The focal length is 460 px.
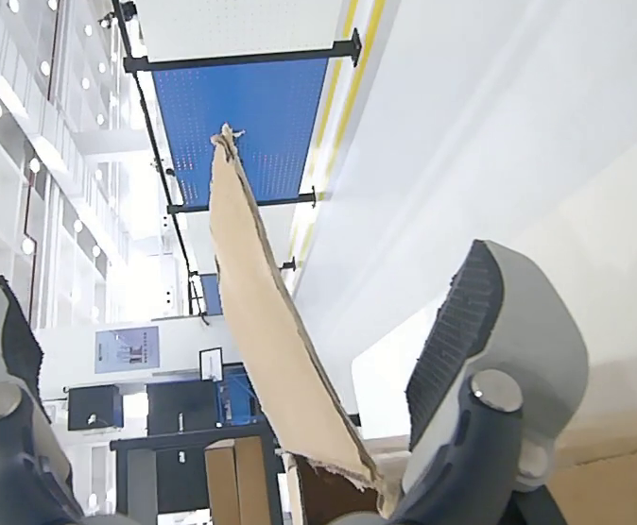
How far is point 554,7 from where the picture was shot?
40.20 inches

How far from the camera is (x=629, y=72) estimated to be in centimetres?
87.2

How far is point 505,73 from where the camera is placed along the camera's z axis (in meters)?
1.23

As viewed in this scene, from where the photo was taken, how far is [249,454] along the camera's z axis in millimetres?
964

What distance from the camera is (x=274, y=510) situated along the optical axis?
0.92 m

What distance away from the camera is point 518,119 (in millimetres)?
1198
